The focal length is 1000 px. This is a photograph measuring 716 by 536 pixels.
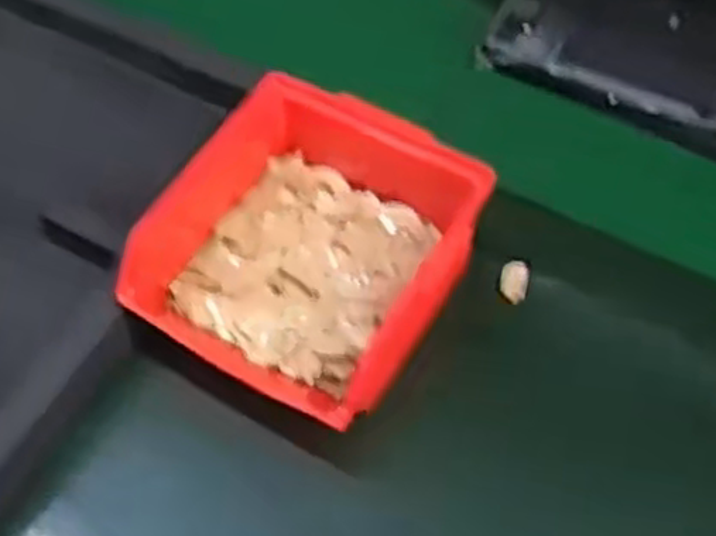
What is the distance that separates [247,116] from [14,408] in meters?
0.17

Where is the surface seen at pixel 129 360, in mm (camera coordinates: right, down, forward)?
(-107, 43, 458)

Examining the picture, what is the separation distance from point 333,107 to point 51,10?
0.21m

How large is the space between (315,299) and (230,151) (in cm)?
8.0

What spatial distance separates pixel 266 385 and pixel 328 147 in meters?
0.12

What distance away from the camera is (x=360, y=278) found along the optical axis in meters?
0.47

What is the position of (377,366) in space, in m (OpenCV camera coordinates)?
(0.007, 0.040, 0.406)

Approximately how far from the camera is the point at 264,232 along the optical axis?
1.579 feet

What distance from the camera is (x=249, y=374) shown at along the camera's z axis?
441mm

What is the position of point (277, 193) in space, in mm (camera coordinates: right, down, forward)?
(-41, -37, 494)

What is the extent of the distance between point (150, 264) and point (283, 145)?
4.09 inches

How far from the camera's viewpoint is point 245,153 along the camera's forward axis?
48.2 cm

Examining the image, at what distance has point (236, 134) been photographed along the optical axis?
46.5 centimetres

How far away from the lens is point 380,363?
0.40 m

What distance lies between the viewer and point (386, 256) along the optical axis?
0.48 m

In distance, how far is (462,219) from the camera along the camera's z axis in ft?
1.40

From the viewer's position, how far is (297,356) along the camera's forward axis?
0.45 m

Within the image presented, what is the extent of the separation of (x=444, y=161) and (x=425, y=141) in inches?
0.67
